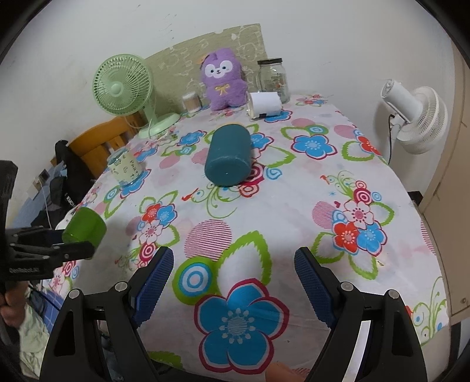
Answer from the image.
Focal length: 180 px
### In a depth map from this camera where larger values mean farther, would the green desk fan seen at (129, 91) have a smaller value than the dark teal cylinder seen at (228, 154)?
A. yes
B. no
B

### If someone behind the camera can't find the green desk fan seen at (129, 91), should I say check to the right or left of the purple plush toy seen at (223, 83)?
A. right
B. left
B

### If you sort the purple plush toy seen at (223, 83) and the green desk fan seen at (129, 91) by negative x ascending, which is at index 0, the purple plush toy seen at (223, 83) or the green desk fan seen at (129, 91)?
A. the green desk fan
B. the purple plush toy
B

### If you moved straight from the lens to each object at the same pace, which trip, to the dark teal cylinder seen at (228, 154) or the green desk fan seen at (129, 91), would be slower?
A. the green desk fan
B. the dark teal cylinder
A

